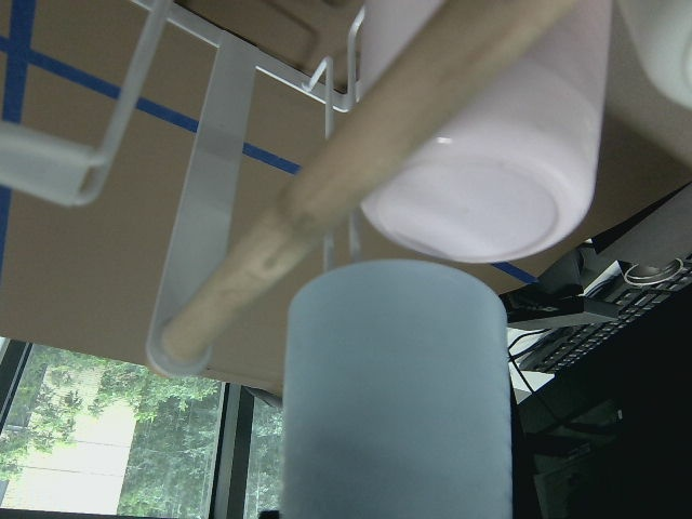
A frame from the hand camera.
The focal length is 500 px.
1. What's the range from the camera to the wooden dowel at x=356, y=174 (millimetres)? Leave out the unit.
88
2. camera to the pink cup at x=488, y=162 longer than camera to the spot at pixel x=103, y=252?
No
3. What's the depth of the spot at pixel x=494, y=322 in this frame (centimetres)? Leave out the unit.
11
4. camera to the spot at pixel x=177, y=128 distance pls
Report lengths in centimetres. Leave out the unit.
30
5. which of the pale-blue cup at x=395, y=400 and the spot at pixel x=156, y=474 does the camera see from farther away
spot at pixel x=156, y=474
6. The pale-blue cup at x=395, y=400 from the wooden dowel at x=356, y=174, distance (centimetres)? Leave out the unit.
4
